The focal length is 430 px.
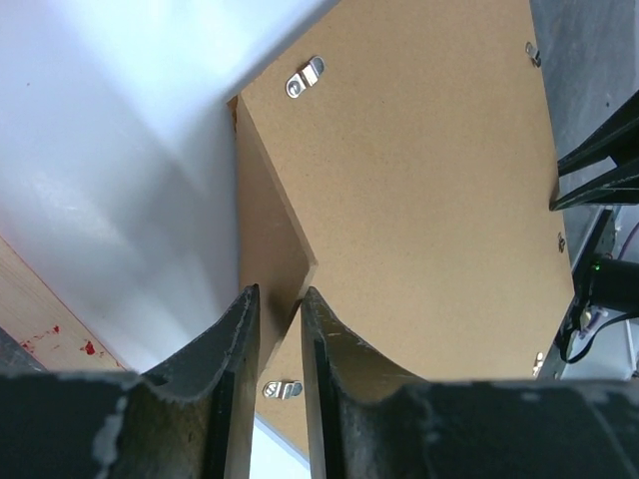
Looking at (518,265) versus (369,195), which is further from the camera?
(518,265)

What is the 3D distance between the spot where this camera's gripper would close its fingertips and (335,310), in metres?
0.073

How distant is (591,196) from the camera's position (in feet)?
1.267

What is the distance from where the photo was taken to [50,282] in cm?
13.4

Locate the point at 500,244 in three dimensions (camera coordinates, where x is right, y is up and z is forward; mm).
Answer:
(138, -4, 343)

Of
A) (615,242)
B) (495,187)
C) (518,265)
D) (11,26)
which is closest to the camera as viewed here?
(11,26)

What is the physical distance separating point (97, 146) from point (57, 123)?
0.014 meters

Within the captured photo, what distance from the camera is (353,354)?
0.087 metres

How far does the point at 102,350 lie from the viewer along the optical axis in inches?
5.19

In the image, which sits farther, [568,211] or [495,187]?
[568,211]

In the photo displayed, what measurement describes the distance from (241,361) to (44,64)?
0.110 metres

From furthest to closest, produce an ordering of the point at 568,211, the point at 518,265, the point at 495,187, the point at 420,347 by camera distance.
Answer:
1. the point at 568,211
2. the point at 518,265
3. the point at 495,187
4. the point at 420,347

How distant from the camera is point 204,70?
0.161 m

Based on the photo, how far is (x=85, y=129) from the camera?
135 mm

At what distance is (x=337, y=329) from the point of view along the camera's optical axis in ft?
0.338

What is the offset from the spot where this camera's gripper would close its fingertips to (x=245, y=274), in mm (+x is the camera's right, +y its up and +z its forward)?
(-17, 4, 30)

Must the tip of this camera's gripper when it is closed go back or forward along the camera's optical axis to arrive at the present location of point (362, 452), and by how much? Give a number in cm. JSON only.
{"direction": "back", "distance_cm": 9.9}

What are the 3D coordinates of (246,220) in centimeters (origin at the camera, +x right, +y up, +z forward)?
(-3.0, 0.8, 17.4)

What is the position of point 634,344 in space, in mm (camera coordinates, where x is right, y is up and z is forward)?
(609, -205, 882)

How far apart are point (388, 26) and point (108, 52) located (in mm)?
141

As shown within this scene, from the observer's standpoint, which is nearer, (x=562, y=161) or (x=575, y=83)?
(x=562, y=161)

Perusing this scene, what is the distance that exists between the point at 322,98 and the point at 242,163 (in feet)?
0.162

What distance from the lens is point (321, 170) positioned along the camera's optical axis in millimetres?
197

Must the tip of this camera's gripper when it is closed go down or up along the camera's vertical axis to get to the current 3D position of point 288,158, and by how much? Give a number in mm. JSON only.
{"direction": "up", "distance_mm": 53}

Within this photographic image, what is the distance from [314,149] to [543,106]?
25.4 cm

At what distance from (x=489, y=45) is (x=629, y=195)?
204mm

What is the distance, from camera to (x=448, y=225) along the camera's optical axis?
284 mm
